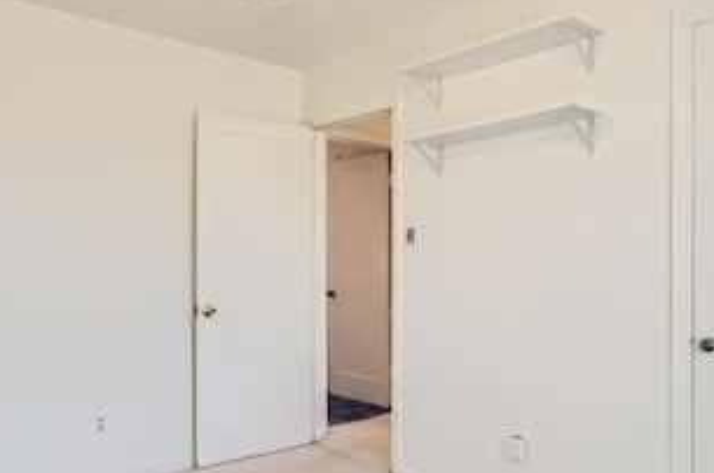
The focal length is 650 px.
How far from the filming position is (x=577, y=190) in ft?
9.33

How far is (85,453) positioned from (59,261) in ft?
3.39

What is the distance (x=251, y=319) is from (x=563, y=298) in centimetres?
198

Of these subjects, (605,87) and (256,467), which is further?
(256,467)

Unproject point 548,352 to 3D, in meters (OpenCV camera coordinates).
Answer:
(0.87, 0.53, 2.92)

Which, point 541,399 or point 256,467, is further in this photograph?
point 256,467

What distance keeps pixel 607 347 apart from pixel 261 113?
2639 millimetres

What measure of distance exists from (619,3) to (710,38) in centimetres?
43

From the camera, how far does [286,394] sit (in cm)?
421

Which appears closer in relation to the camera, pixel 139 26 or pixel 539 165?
pixel 539 165

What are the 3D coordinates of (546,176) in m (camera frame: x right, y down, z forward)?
(0.86, -0.26, 2.96)

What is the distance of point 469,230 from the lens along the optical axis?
3.30 m

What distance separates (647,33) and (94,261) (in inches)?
113

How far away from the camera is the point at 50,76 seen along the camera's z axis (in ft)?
11.1

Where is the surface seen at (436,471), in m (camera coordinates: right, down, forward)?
(0.43, 1.26, 3.42)

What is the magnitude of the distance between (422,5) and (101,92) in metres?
1.78

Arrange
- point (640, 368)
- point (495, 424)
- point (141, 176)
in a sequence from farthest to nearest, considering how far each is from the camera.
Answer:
1. point (141, 176)
2. point (495, 424)
3. point (640, 368)

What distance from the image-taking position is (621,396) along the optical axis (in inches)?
104

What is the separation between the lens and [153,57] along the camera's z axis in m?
3.78

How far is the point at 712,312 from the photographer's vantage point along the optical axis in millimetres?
2404

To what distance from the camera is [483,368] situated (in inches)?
126

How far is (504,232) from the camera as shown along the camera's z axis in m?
3.13

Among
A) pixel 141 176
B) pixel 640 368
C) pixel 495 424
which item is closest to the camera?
pixel 640 368
